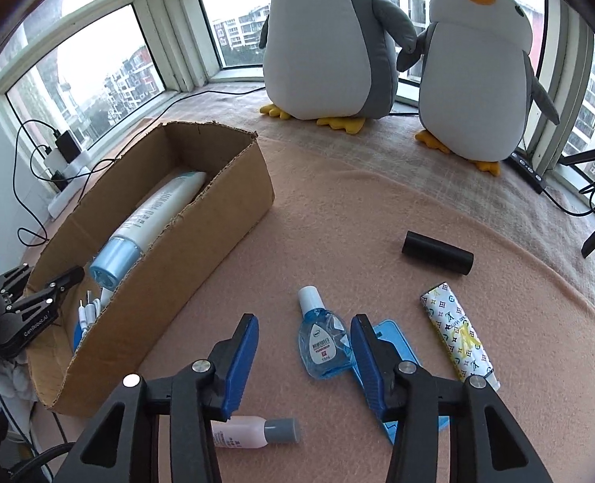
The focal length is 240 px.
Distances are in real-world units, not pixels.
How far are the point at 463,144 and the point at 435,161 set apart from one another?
3.8 cm

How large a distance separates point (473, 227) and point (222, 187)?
7.50 inches

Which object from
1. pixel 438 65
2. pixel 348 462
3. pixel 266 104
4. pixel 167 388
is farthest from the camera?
pixel 266 104

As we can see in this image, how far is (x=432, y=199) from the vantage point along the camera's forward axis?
18.3cm

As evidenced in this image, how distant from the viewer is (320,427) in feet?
0.35

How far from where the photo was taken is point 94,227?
0.671 feet

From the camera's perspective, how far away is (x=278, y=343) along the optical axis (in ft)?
0.46

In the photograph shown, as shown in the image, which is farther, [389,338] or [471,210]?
[471,210]

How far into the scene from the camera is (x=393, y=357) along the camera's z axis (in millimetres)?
77

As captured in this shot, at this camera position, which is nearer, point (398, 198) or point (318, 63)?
point (398, 198)

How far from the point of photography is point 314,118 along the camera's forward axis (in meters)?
0.27

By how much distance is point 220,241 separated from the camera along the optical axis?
0.539 feet

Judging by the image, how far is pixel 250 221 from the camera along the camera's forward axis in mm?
185

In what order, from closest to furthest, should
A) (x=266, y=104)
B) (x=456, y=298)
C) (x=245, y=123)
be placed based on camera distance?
(x=456, y=298), (x=245, y=123), (x=266, y=104)

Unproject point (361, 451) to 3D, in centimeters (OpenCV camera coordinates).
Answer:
(3.5, 11.7, 9.5)

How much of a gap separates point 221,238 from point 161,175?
162 mm

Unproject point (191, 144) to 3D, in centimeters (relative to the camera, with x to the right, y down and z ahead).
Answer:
(-10.9, -10.2, 22.3)

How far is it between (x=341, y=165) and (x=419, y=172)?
77 millimetres

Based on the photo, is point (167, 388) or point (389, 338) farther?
point (389, 338)

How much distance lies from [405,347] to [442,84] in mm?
233

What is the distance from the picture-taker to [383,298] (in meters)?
0.15

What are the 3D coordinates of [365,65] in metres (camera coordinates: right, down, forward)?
(0.069, -0.185, 0.201)

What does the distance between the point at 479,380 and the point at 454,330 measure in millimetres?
68
